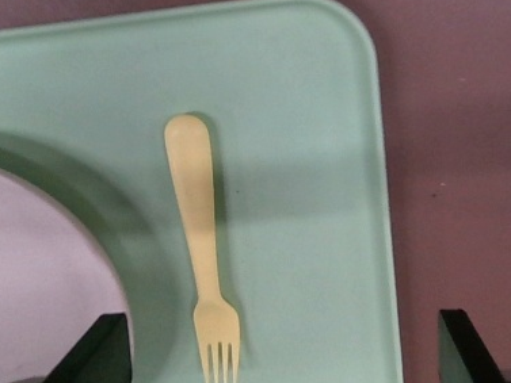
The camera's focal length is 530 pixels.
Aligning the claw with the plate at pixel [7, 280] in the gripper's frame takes 162mm to the left and 40mm down.
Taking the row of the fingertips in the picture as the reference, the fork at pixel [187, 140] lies above it.
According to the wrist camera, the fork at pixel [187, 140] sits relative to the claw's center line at 42mm up.
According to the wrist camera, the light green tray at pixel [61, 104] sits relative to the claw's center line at 60mm up.
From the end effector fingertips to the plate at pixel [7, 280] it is 208mm.
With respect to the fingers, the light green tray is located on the left.
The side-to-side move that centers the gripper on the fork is 53mm to the left.
